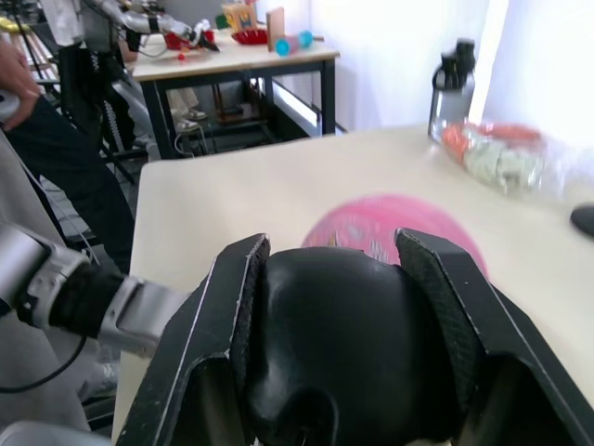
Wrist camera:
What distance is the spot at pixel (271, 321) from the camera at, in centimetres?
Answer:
7
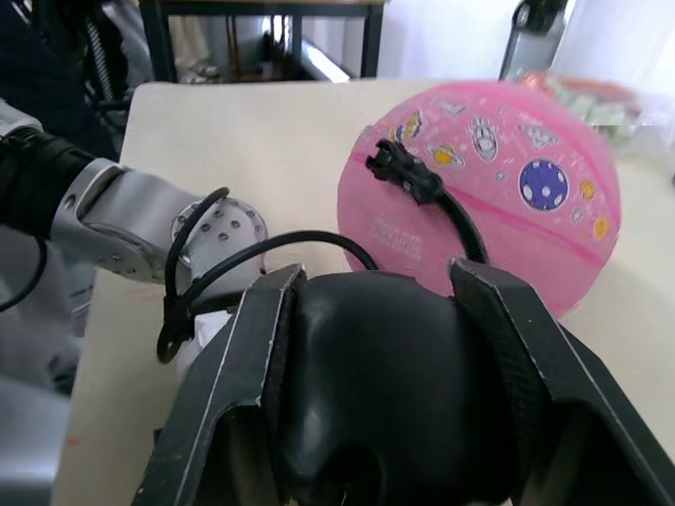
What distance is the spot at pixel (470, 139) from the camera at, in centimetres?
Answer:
21
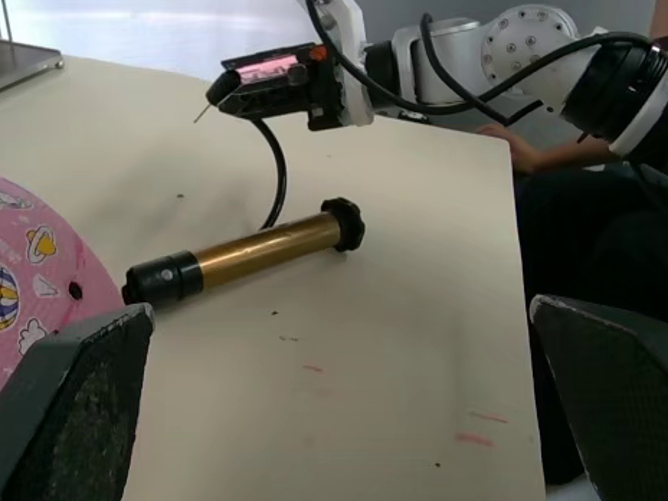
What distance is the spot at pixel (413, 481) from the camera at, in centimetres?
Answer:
29
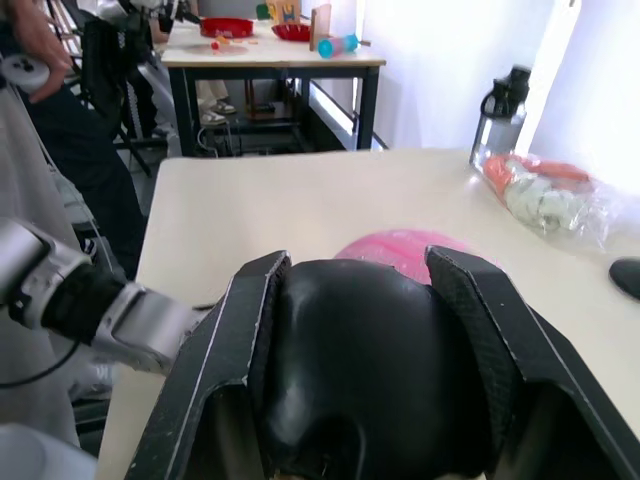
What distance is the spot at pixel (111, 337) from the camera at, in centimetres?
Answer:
31
